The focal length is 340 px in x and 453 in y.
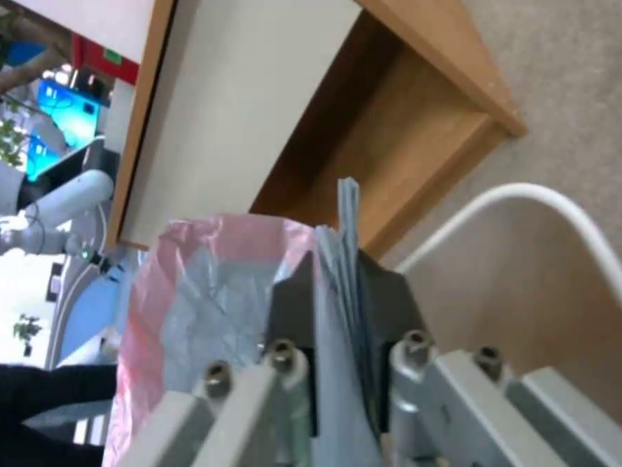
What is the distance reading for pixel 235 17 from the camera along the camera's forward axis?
1.032 ft

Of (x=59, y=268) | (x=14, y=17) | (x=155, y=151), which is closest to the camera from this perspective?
(x=155, y=151)

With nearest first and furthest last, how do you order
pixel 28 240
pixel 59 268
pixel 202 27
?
pixel 202 27
pixel 28 240
pixel 59 268

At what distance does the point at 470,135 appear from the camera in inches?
18.52

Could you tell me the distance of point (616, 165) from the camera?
0.379 m

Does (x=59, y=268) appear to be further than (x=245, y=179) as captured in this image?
Yes

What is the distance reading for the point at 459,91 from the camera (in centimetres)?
48.6

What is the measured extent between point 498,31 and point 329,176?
348mm

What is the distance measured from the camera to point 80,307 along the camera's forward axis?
4.818m

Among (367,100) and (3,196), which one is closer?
(367,100)

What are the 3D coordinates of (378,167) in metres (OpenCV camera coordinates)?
(0.119, -0.086, 0.603)

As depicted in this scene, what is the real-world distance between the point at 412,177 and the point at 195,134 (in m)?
0.326

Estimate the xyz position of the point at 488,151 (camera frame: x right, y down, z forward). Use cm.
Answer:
(26.4, -9.1, 50.8)

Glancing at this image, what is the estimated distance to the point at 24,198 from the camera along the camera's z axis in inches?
64.73

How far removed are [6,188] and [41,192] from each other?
132mm

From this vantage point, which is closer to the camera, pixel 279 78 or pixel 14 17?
pixel 279 78

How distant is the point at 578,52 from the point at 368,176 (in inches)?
12.47

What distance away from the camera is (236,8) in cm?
30.9

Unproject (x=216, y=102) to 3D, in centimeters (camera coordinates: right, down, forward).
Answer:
(-10.2, -10.6, 36.9)

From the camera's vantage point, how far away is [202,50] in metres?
0.329

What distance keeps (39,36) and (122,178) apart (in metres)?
1.031

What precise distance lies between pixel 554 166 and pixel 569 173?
20 mm

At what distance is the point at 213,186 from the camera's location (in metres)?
0.449
